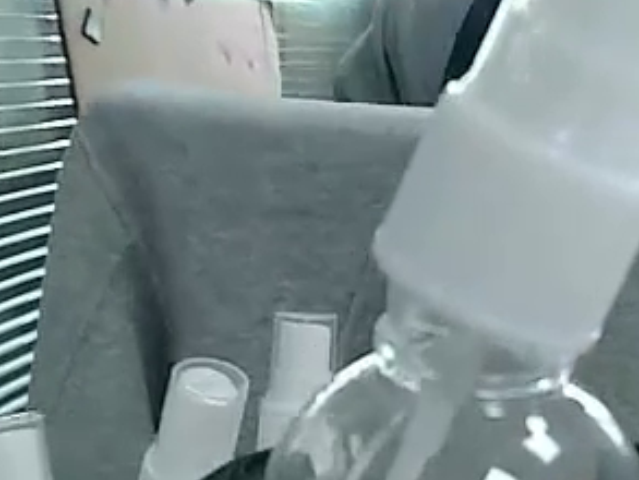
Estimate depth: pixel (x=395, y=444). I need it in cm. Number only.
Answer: 9.9
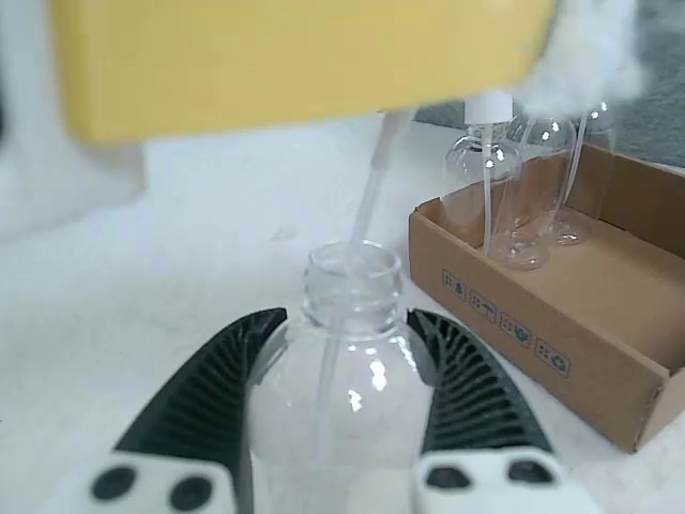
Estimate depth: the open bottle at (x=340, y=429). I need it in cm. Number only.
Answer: 10.2
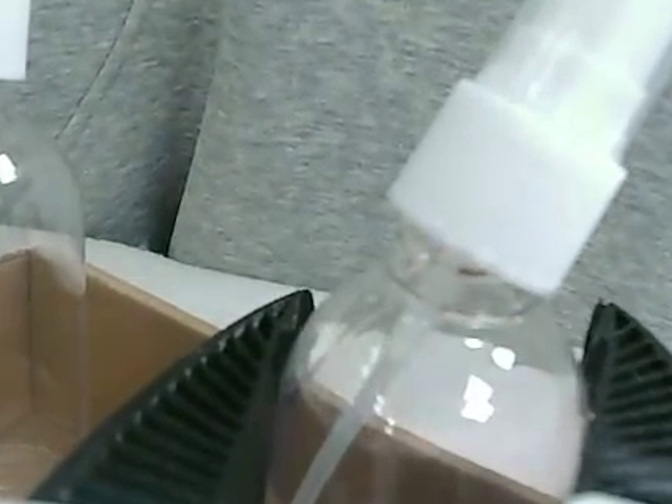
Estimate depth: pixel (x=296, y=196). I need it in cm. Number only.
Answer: 24.6
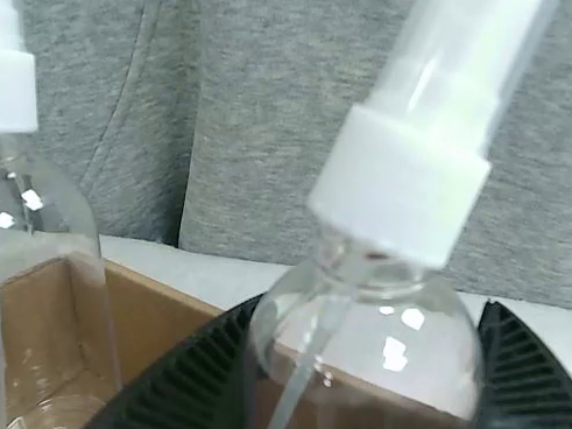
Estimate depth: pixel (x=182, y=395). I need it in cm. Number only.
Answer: 9.2
